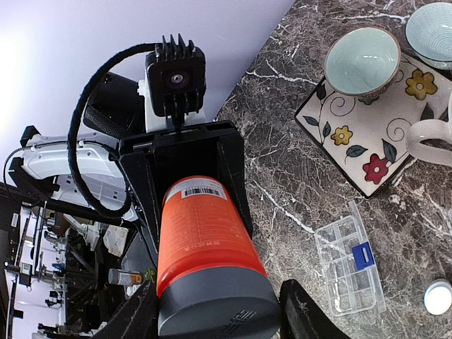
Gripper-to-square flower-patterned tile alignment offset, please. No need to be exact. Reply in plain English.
In the plane perpendicular to the gripper's axis, the tool must move to align with the square flower-patterned tile by 205 mm right and 1 mm up.
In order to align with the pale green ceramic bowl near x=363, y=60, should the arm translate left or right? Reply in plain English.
Relative to my fingers, the pale green ceramic bowl near x=363, y=60 is on my right.
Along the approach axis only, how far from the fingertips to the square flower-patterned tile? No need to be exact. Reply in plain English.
The fingertips would draw even with the square flower-patterned tile after a forward move of 242 mm.
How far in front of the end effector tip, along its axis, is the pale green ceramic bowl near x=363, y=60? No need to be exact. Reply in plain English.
Depth-wise, along the approach, the pale green ceramic bowl near x=363, y=60 lies in front of the fingers by 274 mm.
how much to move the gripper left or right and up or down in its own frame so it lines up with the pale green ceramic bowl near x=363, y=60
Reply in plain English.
Aligning the claw with the pale green ceramic bowl near x=363, y=60 in the gripper's frame takes 215 mm right and 109 mm up.
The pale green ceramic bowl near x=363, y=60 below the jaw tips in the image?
No.
